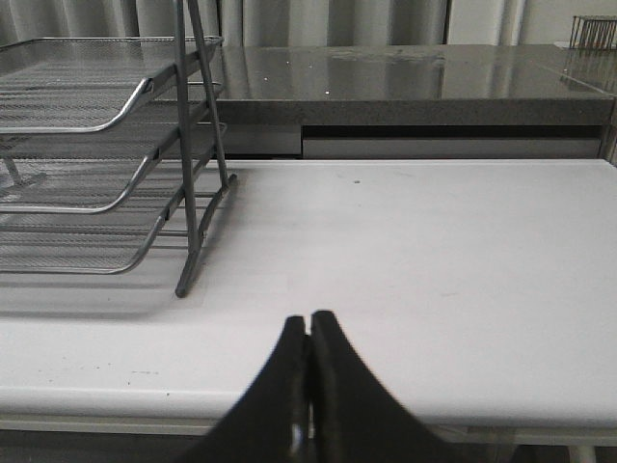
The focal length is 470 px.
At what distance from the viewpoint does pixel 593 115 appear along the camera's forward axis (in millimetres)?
683

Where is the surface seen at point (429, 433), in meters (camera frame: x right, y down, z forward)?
(0.017, 0.030, 0.066)

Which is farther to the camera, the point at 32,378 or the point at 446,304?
the point at 446,304

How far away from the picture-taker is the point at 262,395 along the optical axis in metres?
0.077

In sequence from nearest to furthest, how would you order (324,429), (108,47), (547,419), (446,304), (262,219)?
1. (324,429)
2. (547,419)
3. (446,304)
4. (262,219)
5. (108,47)

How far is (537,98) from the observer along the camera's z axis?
2.243ft

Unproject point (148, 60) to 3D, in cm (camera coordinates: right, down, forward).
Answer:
(-21.0, -21.5, 64.2)

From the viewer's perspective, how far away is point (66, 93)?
487mm

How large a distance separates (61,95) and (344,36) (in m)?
0.911

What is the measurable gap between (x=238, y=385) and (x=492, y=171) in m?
0.507

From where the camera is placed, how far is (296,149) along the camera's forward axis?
0.741 meters

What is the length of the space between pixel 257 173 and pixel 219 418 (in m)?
0.417

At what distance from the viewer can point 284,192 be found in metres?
0.641

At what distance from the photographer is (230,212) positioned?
0.592m

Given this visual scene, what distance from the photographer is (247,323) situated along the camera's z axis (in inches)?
15.94

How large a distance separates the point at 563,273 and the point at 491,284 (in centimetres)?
7.7

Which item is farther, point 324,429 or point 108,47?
point 108,47
